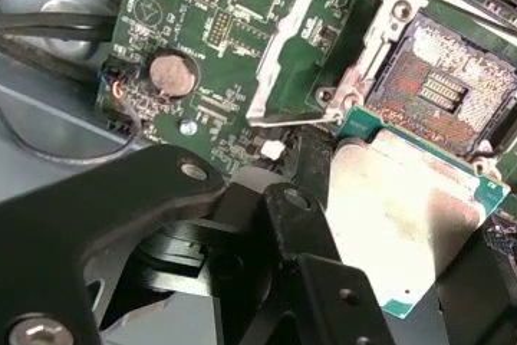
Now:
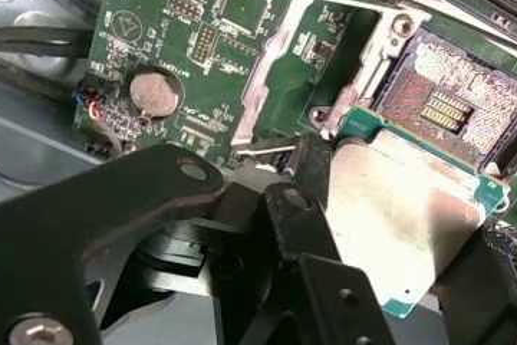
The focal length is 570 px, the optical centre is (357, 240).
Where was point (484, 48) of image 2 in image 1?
[477, 32]
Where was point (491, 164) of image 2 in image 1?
[484, 142]
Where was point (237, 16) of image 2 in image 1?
[250, 2]
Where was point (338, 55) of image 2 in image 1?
[342, 38]
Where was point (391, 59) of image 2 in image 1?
[391, 42]
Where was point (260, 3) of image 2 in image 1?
out of view
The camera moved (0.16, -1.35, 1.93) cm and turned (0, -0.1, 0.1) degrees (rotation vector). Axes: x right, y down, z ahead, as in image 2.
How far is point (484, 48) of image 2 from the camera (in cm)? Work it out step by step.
Same point in image 1: (477, 32)
Lens distortion: small
Without the rotation = (477, 32) rotated by (0, 0.1, -0.1) degrees = (478, 32)
Disparity in y = 32 - 48 = -16 px
Pixels from centre = 32 - 240 = -208 px
Depth = (focal length * move down - pixels from centre * move ahead) / disparity = (570 * (-1.35) - (-208) * 1.93) / (-16) = (-769.5 - (-401.44)) / (-16) = -368.06 / (-16) = 23.0 cm
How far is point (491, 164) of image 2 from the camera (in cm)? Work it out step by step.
Same point in image 1: (484, 142)
Lens distortion: small
Without the rotation = (484, 142) rotated by (0, 0.1, -0.1) degrees = (485, 142)
Disparity in y = 142 - 164 = -22 px
Pixels from centre = 142 - 240 = -98 px
Depth = (focal length * move down - pixels from centre * move ahead) / disparity = (570 * (-1.35) - (-98) * 1.93) / (-22) = (-769.5 - (-189.14)) / (-22) = -580.36 / (-22) = 26.4 cm
